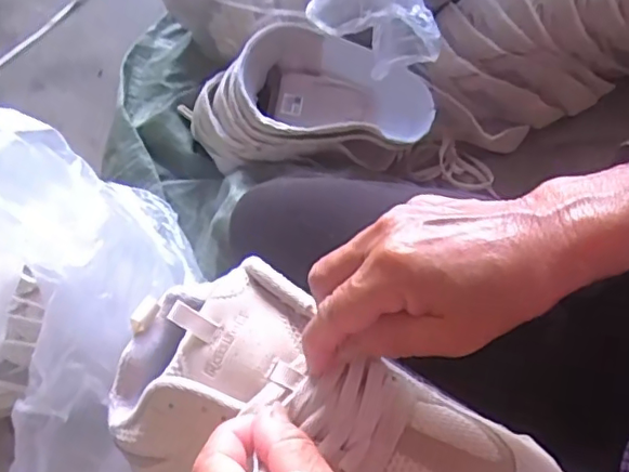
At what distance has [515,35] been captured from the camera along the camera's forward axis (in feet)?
2.373

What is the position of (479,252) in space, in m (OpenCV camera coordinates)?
(0.069, 0.007, 0.258)

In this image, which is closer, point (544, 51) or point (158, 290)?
point (158, 290)

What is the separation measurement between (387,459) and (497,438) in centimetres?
5.4

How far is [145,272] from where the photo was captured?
0.595m

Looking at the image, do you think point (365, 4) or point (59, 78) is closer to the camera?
point (365, 4)

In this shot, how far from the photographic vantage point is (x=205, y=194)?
2.671 feet

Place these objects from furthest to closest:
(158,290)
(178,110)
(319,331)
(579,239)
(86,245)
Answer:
(178,110)
(158,290)
(86,245)
(319,331)
(579,239)

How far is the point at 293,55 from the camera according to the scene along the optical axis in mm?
753

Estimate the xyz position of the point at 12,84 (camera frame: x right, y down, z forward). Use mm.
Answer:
(-460, -230, 938)

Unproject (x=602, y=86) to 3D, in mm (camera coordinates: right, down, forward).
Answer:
(367, -191, 785)

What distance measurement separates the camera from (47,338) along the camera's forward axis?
55.3 centimetres

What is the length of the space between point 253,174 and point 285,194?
1.279 feet

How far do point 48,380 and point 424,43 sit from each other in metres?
0.492

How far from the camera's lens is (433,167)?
2.633ft

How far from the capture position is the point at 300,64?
763mm

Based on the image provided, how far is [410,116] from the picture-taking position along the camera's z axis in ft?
2.463

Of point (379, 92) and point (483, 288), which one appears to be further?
point (379, 92)

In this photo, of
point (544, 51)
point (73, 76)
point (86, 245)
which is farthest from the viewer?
point (73, 76)

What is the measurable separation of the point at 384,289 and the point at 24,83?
0.865 metres

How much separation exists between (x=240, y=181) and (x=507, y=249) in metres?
0.508

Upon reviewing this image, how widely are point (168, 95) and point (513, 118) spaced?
47.5 cm

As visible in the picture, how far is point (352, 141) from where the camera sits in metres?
0.718
